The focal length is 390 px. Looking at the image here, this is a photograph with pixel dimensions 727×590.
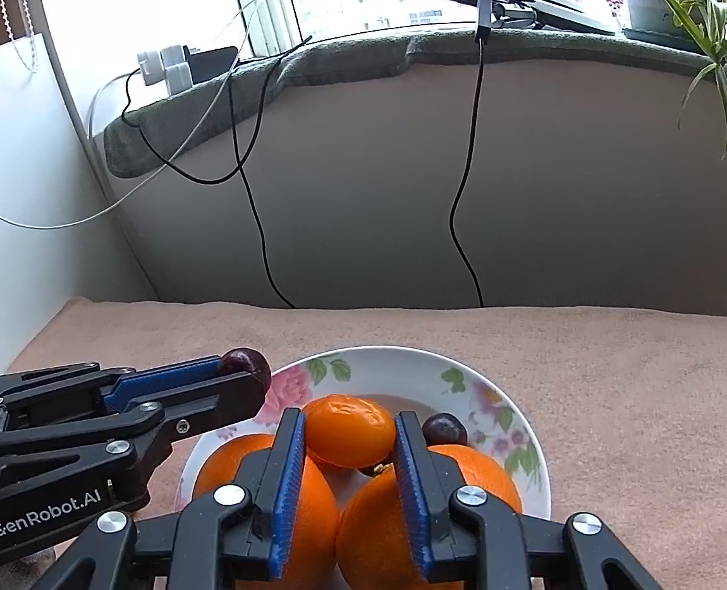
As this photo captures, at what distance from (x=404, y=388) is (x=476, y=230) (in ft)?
0.766

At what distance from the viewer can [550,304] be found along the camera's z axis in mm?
418

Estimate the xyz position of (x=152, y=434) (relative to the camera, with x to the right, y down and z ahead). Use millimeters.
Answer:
(-63, 41, 98)

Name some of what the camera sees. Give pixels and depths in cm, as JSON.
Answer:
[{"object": "plate", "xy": [526, 449], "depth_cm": 15.6}, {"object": "plum", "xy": [248, 367], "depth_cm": 15.0}, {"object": "mandarin", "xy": [350, 433], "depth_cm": 10.6}]

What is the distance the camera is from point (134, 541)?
0.057m

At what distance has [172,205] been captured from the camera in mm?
466

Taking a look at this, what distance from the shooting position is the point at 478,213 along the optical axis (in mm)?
377

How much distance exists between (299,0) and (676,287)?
117.4 cm

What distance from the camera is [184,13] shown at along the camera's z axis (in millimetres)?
636

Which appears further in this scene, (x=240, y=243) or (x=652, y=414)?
(x=240, y=243)

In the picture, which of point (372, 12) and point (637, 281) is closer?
point (637, 281)

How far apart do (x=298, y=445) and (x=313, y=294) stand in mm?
398

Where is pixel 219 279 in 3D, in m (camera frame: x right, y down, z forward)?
(-0.203, -0.024, 0.524)

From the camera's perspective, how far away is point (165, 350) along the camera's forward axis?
0.995 ft

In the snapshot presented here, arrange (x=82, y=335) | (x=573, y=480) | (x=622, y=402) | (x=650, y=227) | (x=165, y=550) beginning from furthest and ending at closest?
(x=82, y=335) → (x=650, y=227) → (x=622, y=402) → (x=573, y=480) → (x=165, y=550)

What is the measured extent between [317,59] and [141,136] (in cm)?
25.1

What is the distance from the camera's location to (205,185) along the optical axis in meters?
0.431

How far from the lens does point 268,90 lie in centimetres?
33.9
